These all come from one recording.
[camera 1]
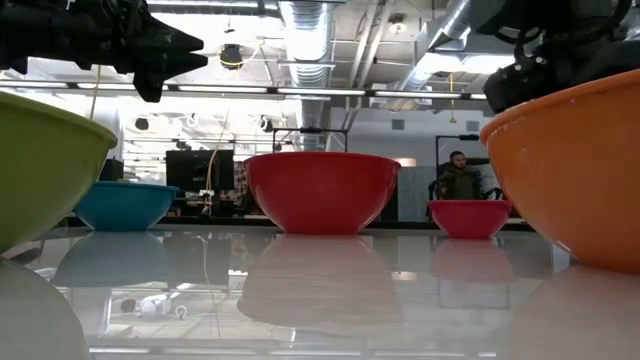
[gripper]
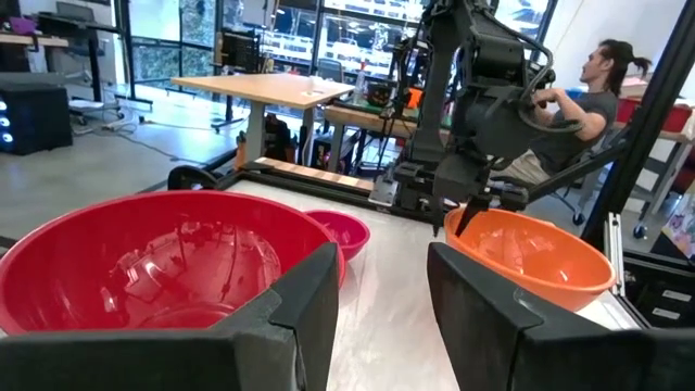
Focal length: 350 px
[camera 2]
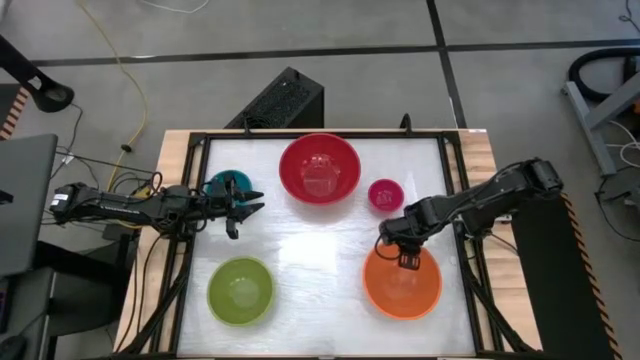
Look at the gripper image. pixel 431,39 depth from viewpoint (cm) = 62
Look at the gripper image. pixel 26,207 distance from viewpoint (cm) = 210
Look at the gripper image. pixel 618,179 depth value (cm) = 62
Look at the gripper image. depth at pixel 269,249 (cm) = 41
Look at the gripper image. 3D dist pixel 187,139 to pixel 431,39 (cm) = 368
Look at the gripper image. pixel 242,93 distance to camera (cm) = 194
